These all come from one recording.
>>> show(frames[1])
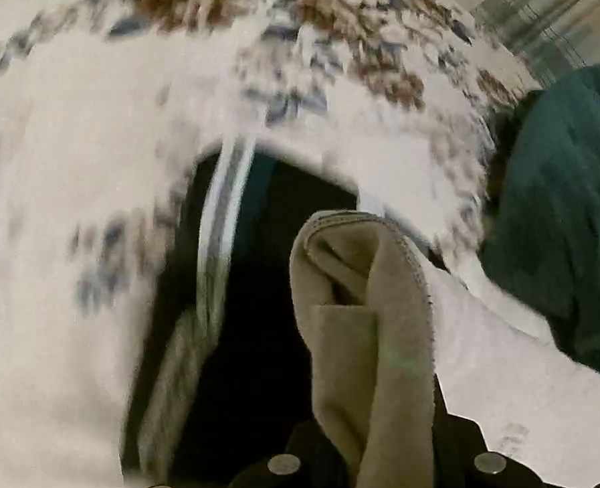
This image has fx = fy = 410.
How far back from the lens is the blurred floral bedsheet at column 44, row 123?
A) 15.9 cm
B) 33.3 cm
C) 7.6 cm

B) 33.3 cm

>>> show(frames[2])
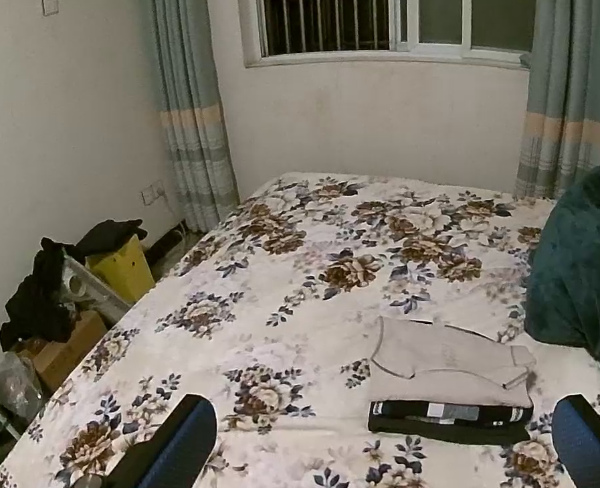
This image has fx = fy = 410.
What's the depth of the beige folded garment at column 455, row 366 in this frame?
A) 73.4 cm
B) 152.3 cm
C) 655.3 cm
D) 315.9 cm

A) 73.4 cm

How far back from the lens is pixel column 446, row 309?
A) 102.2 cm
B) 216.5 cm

A) 102.2 cm

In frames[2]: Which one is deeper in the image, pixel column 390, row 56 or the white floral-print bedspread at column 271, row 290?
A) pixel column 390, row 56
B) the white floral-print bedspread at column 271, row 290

A) pixel column 390, row 56

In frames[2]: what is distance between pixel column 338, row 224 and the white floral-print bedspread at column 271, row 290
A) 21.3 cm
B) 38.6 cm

B) 38.6 cm

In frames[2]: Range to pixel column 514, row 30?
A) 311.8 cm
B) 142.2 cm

B) 142.2 cm

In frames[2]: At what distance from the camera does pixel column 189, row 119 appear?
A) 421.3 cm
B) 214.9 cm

B) 214.9 cm

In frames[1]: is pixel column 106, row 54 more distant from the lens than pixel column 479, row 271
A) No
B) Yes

A) No

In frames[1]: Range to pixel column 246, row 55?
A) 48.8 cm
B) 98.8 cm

A) 48.8 cm

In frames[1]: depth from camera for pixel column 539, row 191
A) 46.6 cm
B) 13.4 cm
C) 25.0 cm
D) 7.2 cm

A) 46.6 cm

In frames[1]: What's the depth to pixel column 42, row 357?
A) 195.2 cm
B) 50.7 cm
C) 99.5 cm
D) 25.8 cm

D) 25.8 cm

